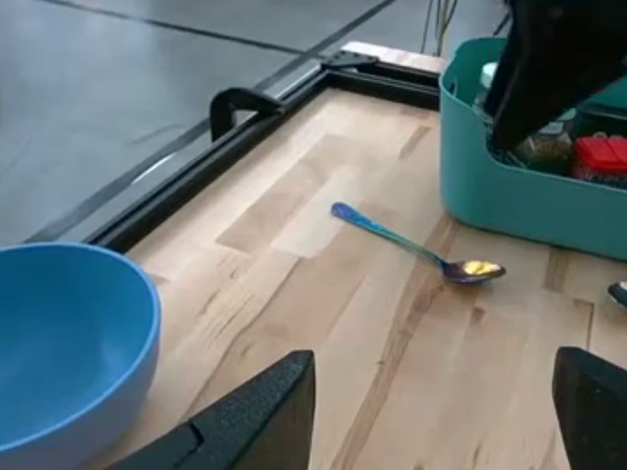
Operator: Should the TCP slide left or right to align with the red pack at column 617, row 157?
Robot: right
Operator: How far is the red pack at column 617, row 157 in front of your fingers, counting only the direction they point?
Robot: 364mm
